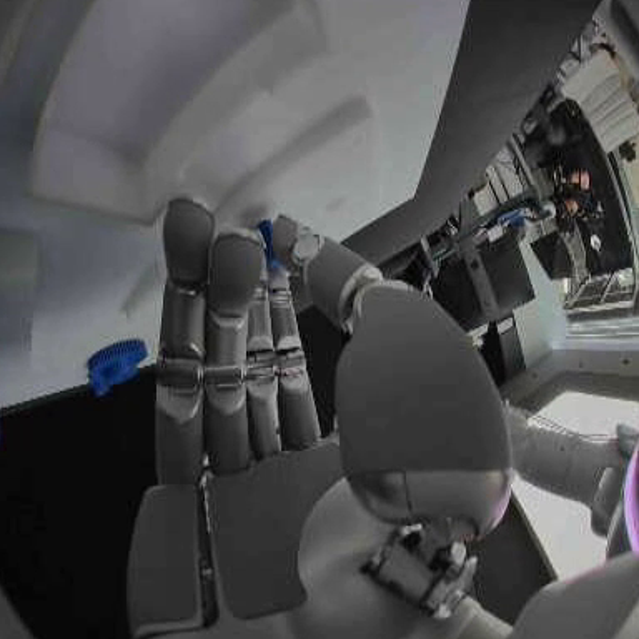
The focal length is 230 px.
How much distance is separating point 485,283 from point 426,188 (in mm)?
993

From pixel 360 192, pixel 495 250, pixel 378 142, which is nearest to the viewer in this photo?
pixel 378 142

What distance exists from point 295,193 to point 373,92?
60 mm

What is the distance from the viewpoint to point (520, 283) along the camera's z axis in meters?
0.851

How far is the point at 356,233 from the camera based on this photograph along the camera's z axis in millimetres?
261

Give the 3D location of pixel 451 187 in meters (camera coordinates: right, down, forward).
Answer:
(0.185, -0.148, 0.260)

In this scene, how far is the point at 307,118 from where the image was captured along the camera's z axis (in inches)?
2.98

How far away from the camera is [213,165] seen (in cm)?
7.3

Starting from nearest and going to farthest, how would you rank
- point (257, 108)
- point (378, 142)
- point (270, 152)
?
point (257, 108) < point (270, 152) < point (378, 142)

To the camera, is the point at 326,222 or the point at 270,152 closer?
the point at 270,152

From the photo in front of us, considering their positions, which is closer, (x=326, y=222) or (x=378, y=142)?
(x=378, y=142)

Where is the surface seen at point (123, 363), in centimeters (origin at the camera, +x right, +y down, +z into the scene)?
(-17.7, 3.3, 15.6)

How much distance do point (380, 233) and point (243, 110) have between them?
284mm

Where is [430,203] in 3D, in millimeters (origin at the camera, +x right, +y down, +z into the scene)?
(162, -136, 288)

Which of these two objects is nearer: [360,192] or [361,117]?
[361,117]

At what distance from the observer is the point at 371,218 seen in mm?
227

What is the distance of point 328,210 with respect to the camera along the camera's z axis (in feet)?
0.517

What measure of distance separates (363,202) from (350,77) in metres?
0.112

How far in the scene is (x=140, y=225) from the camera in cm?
7.5

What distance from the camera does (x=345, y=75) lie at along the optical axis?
6.4 centimetres

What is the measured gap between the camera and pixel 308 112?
0.073 m

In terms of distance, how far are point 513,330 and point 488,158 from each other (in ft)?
12.034

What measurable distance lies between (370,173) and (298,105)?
83 mm
